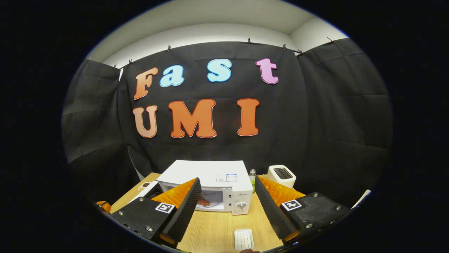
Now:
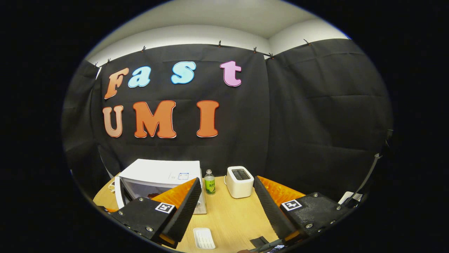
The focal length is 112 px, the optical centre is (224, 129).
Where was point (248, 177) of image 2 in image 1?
[290, 176]
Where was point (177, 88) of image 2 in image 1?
[215, 86]
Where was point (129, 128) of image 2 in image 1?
[165, 128]
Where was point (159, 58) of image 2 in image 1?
[190, 57]
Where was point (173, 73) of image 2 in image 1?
[209, 72]
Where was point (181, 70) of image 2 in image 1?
[217, 68]
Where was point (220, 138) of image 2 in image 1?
[260, 136]
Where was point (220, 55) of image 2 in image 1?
[252, 52]
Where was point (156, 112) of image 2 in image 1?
[195, 111]
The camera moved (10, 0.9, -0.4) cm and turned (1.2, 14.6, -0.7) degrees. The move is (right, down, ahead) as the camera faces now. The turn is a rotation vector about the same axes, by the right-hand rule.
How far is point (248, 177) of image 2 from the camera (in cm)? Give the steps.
Same point in image 1: (290, 176)
Lens distortion: too large to triangulate
Depth by eye ≈ 59.7 cm
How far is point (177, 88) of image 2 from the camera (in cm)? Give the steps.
Same point in image 1: (215, 86)
Lens distortion: too large to triangulate
Depth by eye ≈ 73.4 cm
